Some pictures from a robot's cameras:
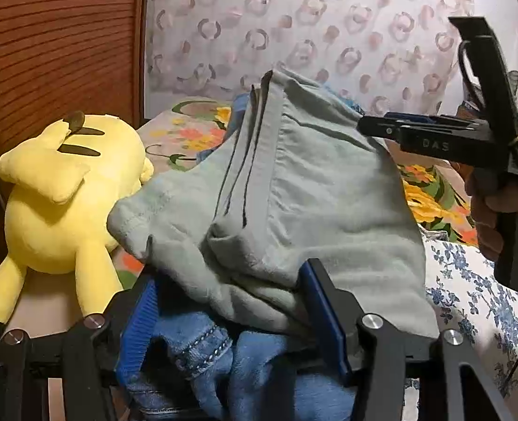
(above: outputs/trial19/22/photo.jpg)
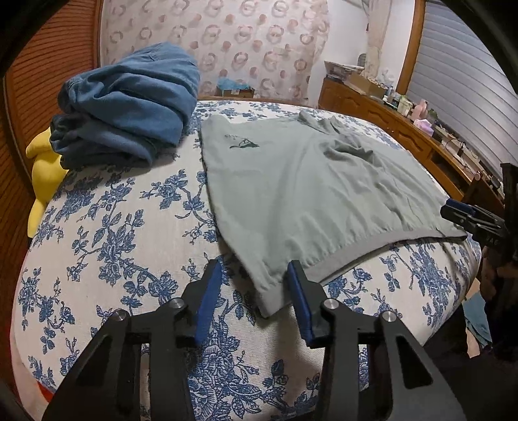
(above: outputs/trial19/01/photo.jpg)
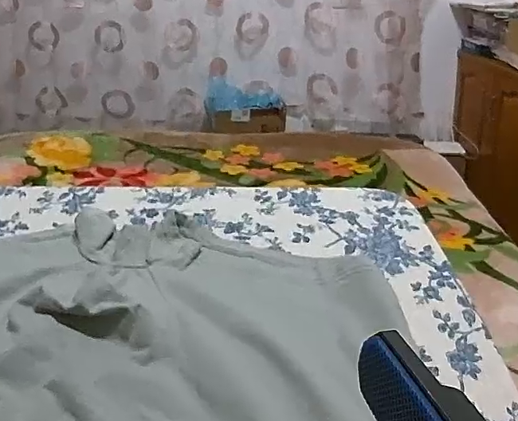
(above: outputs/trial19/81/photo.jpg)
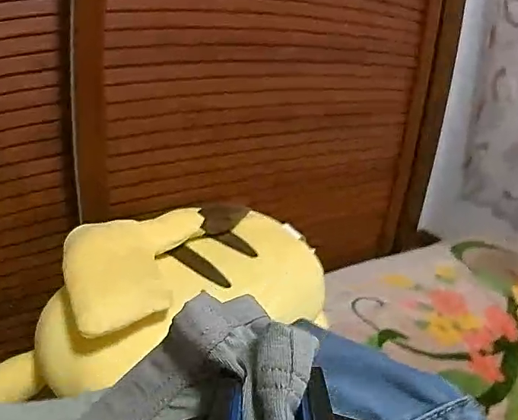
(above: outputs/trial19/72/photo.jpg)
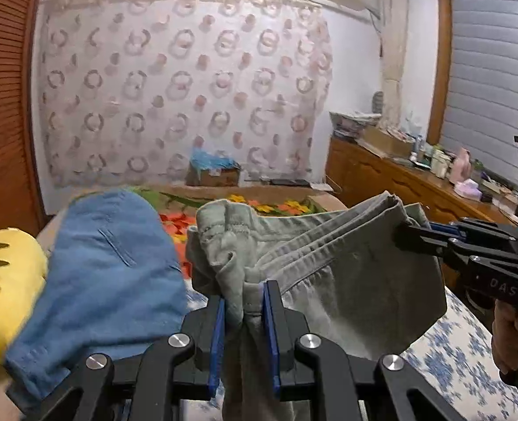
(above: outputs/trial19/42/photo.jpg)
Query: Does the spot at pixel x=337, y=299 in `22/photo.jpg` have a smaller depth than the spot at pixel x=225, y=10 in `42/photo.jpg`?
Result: Yes.
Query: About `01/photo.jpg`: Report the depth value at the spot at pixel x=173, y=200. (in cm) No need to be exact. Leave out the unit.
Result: 16
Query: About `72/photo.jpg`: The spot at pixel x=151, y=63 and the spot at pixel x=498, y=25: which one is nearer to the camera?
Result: spot at pixel x=151, y=63
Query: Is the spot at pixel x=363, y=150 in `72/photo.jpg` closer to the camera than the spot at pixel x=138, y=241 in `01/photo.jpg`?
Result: No.
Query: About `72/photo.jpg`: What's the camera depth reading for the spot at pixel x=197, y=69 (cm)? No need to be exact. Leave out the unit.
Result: 69
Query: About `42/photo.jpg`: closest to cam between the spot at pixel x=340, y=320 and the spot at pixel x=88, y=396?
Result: spot at pixel x=88, y=396
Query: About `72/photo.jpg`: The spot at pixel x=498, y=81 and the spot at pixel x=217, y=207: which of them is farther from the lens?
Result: spot at pixel x=498, y=81
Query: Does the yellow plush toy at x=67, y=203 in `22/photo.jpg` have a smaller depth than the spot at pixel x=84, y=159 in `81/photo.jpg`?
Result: Yes.
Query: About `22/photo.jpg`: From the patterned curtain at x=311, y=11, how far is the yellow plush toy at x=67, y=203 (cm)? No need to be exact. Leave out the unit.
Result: 176
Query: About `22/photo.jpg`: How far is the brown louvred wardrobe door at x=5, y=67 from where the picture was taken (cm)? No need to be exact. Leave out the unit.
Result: 32
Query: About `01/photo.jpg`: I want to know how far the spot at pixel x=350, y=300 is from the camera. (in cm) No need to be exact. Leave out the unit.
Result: 12
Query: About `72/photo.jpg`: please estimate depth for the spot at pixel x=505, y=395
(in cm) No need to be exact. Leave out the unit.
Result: 65
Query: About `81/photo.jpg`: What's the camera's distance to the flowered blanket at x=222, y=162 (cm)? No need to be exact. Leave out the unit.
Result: 135
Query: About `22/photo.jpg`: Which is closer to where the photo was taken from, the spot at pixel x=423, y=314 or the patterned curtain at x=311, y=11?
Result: spot at pixel x=423, y=314
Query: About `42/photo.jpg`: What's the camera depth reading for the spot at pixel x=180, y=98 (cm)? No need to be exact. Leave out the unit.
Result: 174
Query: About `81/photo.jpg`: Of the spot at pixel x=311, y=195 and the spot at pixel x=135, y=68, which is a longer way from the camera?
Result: spot at pixel x=135, y=68
